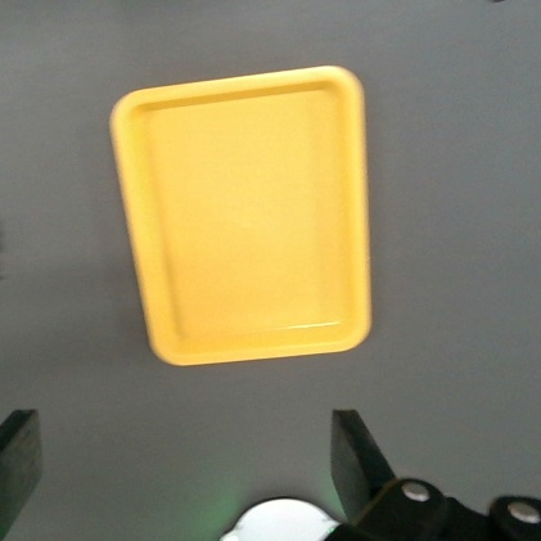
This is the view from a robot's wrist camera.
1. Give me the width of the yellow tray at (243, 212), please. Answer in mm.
About 273 millimeters
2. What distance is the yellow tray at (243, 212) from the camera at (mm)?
About 591 millimeters
